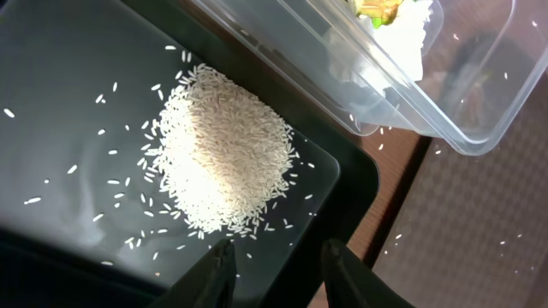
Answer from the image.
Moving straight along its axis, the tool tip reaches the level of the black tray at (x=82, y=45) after 109 millimeters.
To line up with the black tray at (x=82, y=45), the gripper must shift left.
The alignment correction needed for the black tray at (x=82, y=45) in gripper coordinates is 118 millimeters to the left and 58 millimeters up.
